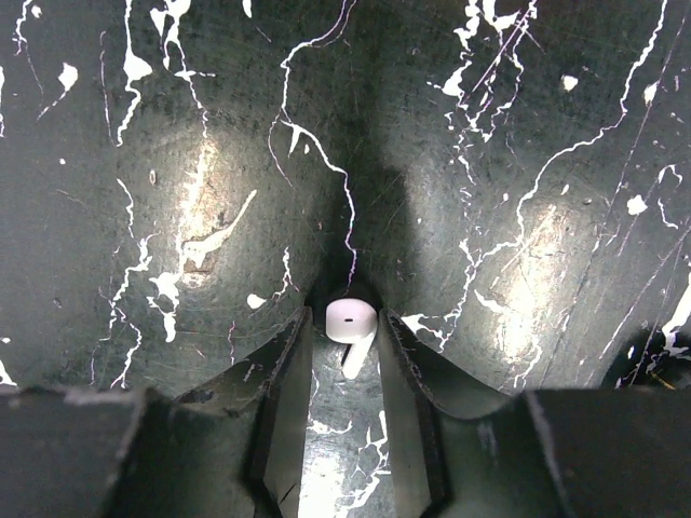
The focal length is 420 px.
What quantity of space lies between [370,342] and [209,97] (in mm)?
97

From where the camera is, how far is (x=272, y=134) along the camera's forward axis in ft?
0.441

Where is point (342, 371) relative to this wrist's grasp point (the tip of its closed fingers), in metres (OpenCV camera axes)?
(-0.001, 0.021, 0.010)

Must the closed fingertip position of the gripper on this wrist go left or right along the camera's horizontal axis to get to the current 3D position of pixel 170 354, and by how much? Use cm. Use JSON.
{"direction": "left", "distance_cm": 6.4}

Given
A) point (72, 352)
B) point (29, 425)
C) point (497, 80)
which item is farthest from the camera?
point (72, 352)

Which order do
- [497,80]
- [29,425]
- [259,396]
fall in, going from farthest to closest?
[497,80]
[259,396]
[29,425]

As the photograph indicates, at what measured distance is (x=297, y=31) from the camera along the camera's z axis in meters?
0.126

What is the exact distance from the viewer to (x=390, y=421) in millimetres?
111

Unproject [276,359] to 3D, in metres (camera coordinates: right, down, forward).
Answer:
(-0.017, 0.022, 0.097)

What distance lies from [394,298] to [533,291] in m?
0.051

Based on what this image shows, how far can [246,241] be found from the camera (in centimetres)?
14.4

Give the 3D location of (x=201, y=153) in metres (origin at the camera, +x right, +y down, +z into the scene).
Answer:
(-0.048, -0.035, 0.135)

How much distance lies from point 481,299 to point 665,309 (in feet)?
0.231

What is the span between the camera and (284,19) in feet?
0.411

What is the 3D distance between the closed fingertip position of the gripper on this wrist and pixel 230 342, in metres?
0.043

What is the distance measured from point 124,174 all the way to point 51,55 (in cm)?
3.9

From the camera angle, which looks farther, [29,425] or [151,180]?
[151,180]

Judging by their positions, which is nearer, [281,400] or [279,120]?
[281,400]

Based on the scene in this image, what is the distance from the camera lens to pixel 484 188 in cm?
14.1

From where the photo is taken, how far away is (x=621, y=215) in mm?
145

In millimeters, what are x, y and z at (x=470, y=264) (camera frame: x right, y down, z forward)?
(42, 0, 149)

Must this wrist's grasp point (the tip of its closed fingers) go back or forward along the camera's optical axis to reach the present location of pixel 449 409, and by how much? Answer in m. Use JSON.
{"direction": "back", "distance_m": 0.083}

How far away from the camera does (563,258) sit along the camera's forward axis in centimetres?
14.9

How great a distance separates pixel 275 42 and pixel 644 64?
4.53 inches

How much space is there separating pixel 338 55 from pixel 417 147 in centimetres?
3.7

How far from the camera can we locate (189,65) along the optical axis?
12.8cm
